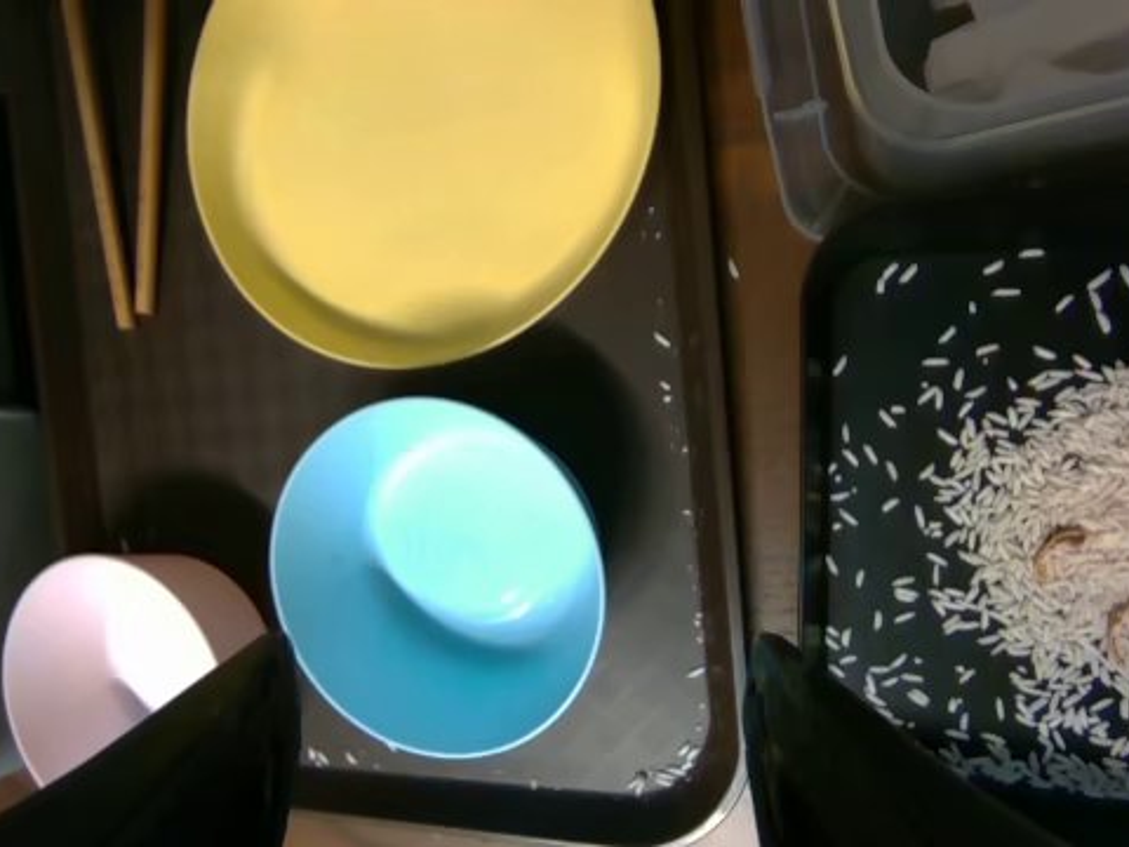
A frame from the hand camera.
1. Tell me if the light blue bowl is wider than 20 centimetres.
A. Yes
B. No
B.
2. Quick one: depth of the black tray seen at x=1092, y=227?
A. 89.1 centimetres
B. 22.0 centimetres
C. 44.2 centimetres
B.
